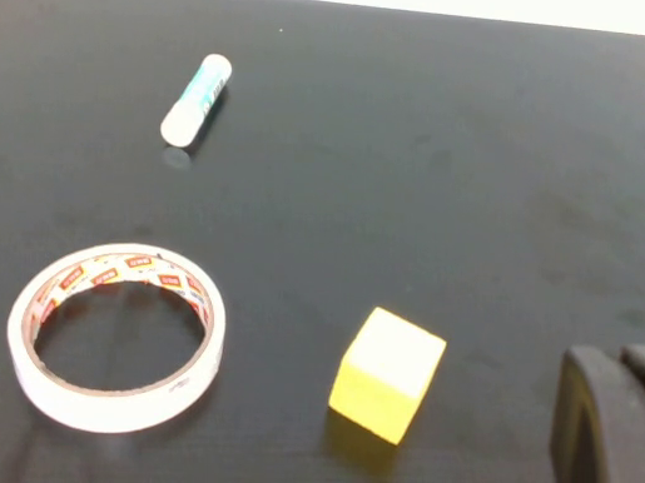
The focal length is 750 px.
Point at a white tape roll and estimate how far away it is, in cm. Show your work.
Position in the image: (95, 411)
Opposite edges: (8, 338), (223, 338)
Span in pixels = 223 - 8 = 215 px
Actual span ≈ 9.6 cm
Depth = focal length * actual span / span in pixels = 750 * 9.6 / 215 = 33.5 cm
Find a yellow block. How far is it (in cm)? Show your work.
Position in the image: (391, 360)
Opposite edges: (359, 423), (411, 323)
Span in pixels = sqrt((411 - 359)^2 + (423 - 323)^2) = 113 px
Actual span ≈ 5.1 cm
Depth = focal length * actual span / span in pixels = 750 * 5.1 / 113 = 33.8 cm
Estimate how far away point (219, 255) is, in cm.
41.8
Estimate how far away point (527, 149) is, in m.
0.536
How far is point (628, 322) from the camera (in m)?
0.424
